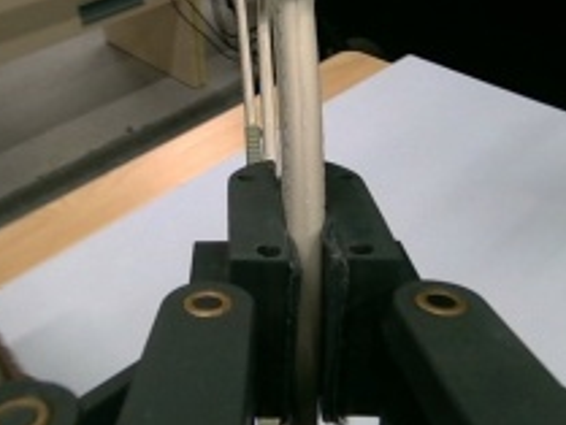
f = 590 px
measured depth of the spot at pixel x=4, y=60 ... 57.3 inches
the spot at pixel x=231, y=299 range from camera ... 2.9 inches
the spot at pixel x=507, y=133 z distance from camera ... 26.0 inches
